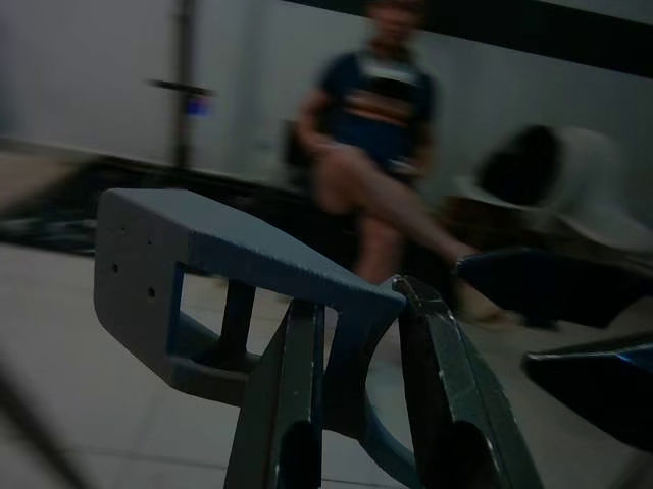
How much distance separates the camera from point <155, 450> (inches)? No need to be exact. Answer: 34 inches
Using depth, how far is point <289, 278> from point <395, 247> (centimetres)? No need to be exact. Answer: 94 centimetres
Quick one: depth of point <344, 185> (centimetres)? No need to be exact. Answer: 104 centimetres
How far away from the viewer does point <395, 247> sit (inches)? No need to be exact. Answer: 40 inches
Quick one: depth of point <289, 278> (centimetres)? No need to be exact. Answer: 9 centimetres
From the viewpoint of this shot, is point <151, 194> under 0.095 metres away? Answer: no
